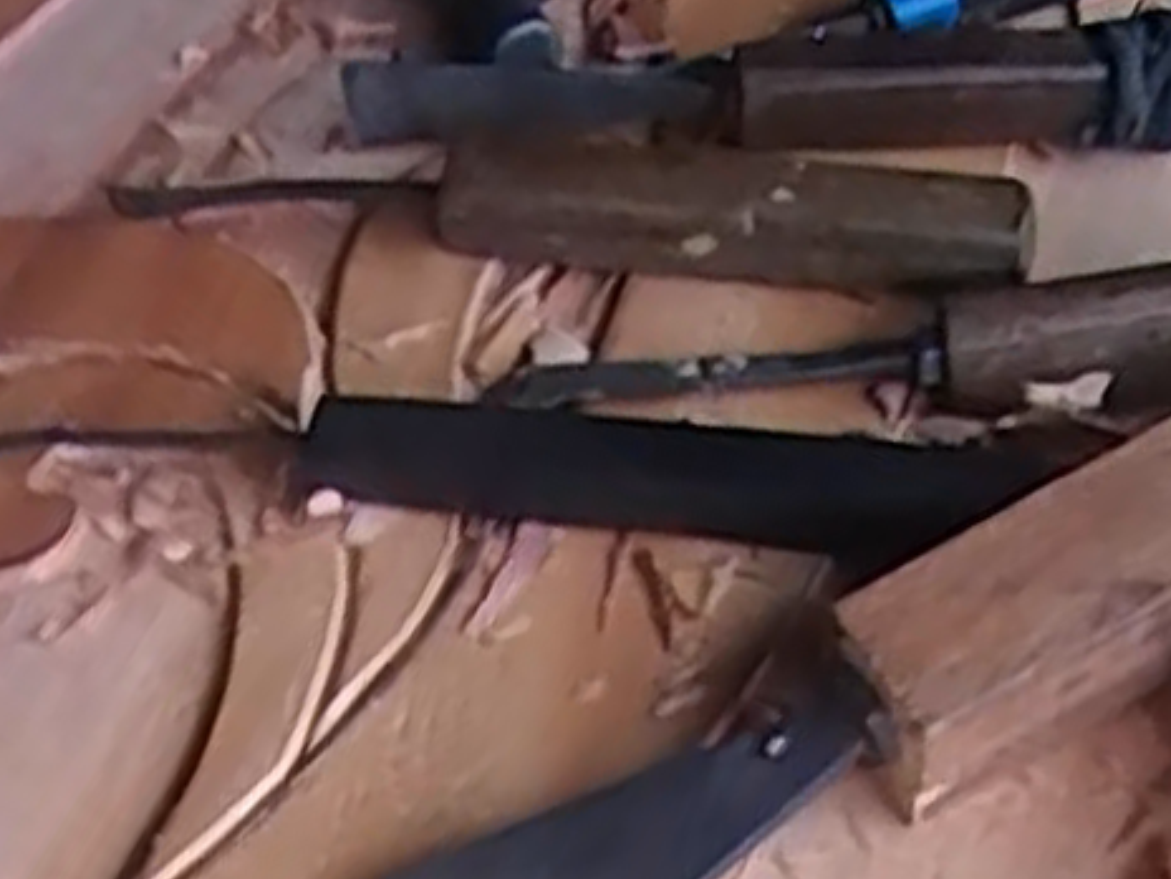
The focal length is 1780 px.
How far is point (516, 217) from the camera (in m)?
0.414
